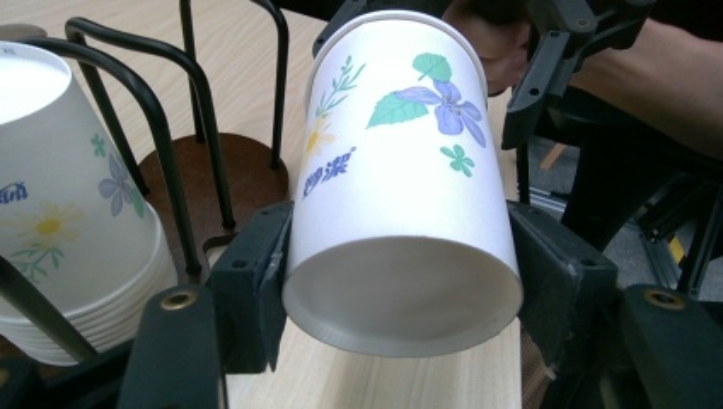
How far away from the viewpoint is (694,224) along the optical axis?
1.295 metres

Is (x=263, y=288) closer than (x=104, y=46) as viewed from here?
Yes

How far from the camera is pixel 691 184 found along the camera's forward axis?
125.2cm

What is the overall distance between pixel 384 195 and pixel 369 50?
0.153 feet

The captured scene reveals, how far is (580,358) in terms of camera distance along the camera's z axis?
0.067 meters

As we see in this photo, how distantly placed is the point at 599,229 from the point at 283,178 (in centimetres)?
38.2

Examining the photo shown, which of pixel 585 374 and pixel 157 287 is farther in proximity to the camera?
pixel 157 287

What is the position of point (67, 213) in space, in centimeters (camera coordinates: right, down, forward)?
(-9.7, 0.3, 12.1)

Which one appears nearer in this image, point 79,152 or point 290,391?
point 79,152

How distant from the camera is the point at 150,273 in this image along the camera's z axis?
0.546 ft

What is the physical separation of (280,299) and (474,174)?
0.152ft

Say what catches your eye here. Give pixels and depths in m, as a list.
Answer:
- floral paper cup [401,190]: 0.065 m

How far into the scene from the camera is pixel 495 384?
0.210 meters

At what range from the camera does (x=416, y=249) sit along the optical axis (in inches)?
2.47

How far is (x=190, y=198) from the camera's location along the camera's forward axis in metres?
0.249

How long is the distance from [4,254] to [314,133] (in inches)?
4.38

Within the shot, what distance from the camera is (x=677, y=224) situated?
1.294m

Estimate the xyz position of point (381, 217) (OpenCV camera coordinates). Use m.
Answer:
(0.003, 0.002, 0.063)
